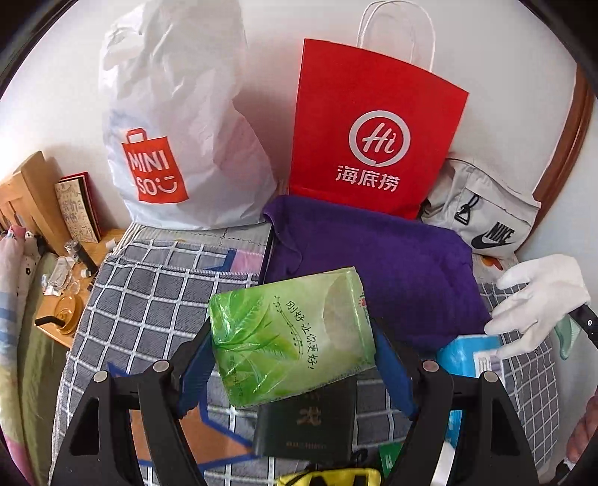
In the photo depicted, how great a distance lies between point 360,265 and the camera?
1.046 ft

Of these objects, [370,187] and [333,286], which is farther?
[370,187]

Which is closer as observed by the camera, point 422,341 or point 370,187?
point 422,341

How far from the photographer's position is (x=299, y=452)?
12.9cm

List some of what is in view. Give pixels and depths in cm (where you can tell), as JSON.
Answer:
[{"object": "wooden side table", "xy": [51, 306]}, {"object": "purple towel", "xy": [374, 254], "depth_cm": 33.4}, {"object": "white Miniso bag", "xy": [176, 123], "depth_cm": 17.2}, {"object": "dark booklet", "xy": [310, 419], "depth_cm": 14.7}, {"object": "red paper bag", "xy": [370, 131], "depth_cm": 25.2}, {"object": "green tissue pack", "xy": [292, 337], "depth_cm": 9.6}]

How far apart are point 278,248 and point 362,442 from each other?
26.4cm

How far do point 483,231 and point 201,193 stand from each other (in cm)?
47.6

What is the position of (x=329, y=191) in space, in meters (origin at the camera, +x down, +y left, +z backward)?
(-0.105, -0.052, -0.339)

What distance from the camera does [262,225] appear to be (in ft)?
1.152

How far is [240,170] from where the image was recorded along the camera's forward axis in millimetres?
259

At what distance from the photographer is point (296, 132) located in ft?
0.880

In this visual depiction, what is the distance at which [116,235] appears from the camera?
0.519 meters

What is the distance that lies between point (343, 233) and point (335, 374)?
27.8 cm

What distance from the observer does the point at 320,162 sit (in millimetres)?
301

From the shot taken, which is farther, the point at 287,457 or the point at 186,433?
the point at 186,433

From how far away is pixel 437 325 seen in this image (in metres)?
0.269

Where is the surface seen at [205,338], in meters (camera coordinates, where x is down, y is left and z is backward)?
(0.035, 0.040, -0.092)

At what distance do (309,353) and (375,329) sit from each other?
0.034 metres
